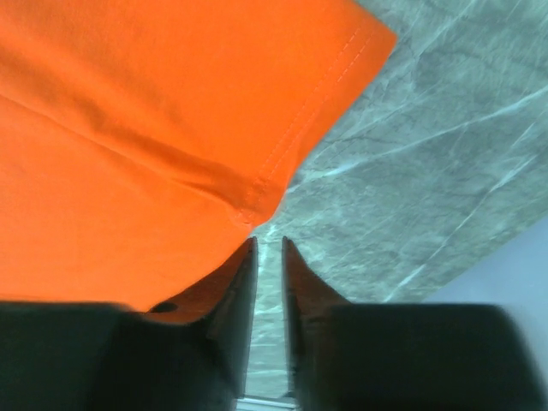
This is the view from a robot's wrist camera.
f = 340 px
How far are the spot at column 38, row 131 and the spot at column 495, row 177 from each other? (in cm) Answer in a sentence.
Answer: As the crow flies, the spot at column 38, row 131 to the spot at column 495, row 177 is 26.3 centimeters.
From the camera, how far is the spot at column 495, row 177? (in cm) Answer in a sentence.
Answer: The camera sees the spot at column 495, row 177 at a depth of 21.0 centimeters.
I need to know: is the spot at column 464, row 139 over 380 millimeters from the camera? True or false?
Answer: false
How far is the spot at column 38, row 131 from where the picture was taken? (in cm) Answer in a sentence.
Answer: The spot at column 38, row 131 is at a depth of 17.0 centimeters.
